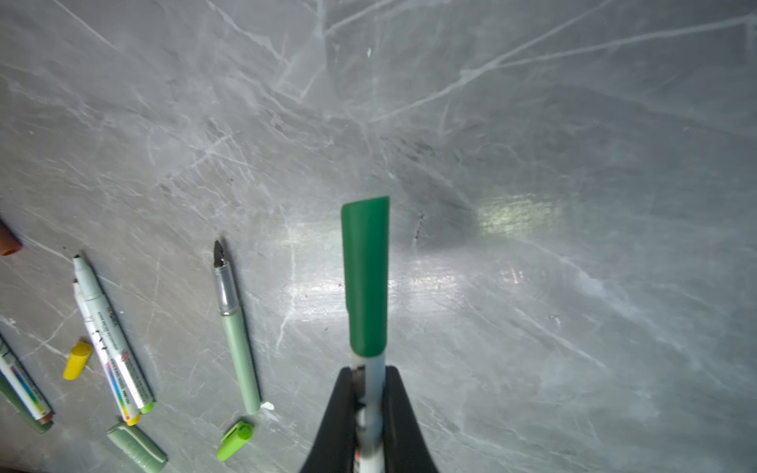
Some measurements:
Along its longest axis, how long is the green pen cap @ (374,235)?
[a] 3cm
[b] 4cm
b

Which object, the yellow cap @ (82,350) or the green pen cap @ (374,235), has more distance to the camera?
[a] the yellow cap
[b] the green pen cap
a

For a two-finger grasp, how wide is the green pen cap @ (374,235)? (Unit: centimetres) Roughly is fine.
1cm.

